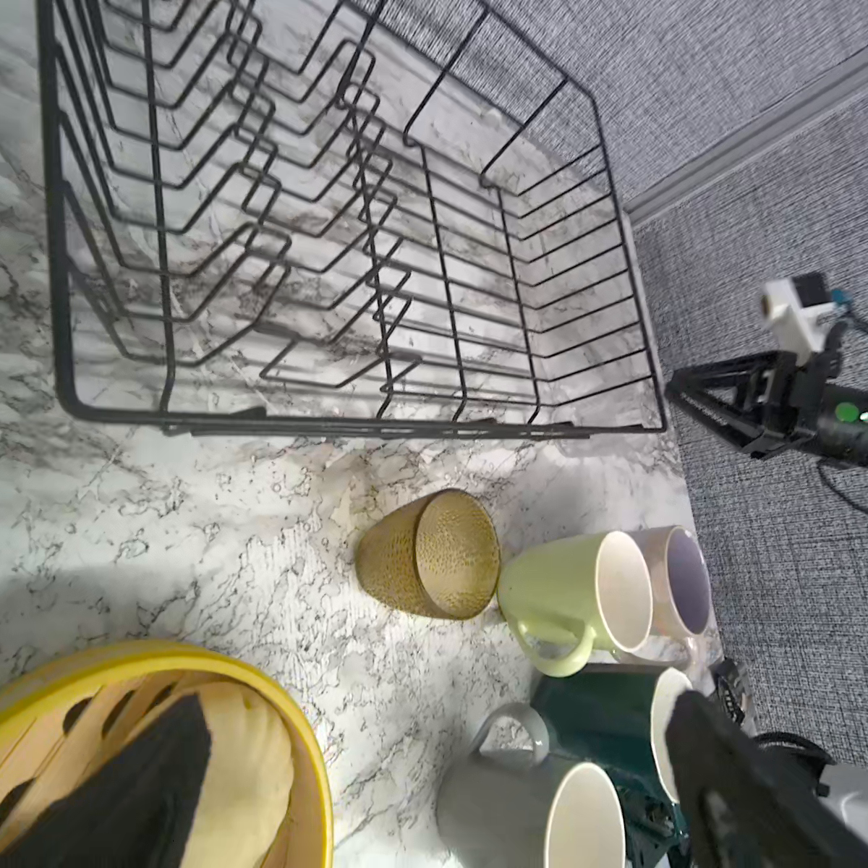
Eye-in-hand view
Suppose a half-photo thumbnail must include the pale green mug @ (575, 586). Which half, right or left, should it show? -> Right
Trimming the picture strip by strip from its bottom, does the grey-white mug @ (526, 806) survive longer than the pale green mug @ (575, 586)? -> No
